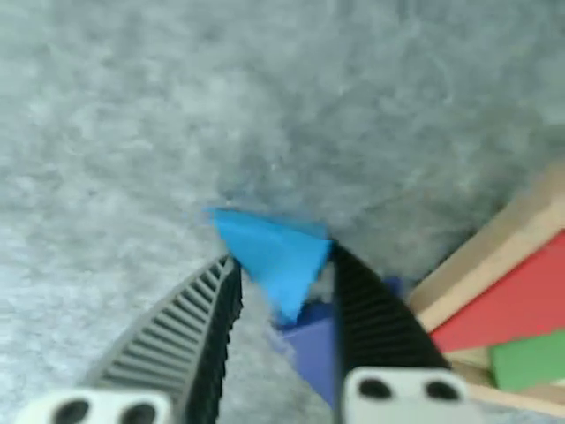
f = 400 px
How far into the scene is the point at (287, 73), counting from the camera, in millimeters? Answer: 72
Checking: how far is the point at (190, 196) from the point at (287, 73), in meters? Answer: 0.038
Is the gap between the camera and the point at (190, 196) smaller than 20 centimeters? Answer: Yes
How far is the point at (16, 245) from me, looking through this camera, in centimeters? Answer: 12.0
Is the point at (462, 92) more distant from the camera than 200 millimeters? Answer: No
